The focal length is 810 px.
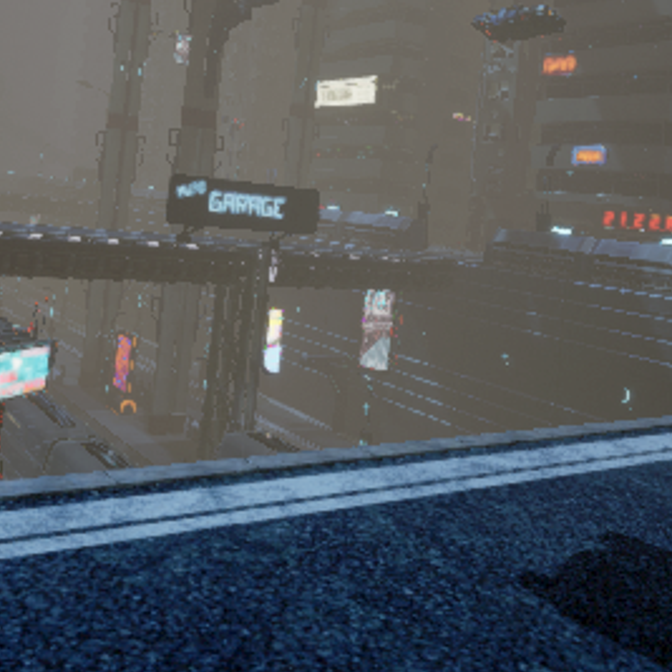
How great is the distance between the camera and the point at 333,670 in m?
4.26

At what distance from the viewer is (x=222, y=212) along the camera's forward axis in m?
33.4

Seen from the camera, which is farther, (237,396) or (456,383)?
(456,383)

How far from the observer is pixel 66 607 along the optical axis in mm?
4366

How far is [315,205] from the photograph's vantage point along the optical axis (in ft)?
120

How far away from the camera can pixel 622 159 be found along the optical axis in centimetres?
4895

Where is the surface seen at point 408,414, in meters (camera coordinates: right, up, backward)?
(3.90, -4.01, -49.61)

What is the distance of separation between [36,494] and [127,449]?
41344 mm

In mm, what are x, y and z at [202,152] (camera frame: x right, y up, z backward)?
(-7933, 10925, -45758)

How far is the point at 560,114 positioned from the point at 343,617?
51733 millimetres

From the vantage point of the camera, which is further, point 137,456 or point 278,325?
point 137,456

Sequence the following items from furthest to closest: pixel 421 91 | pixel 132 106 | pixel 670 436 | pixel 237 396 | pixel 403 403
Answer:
1. pixel 421 91
2. pixel 132 106
3. pixel 403 403
4. pixel 237 396
5. pixel 670 436

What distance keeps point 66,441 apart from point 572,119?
3712 cm

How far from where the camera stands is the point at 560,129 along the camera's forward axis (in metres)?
52.3

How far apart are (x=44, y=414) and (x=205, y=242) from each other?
32.9 ft

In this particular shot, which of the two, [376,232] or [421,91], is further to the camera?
[421,91]

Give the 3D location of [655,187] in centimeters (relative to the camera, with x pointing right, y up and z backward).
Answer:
(1798, 893, -4800)

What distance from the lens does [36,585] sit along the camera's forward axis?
4.53 m

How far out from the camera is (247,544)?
5.47m

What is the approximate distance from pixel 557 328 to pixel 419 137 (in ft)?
108

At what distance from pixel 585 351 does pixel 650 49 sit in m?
19.6

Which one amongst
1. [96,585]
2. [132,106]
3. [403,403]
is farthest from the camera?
[132,106]

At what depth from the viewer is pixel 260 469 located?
688 cm
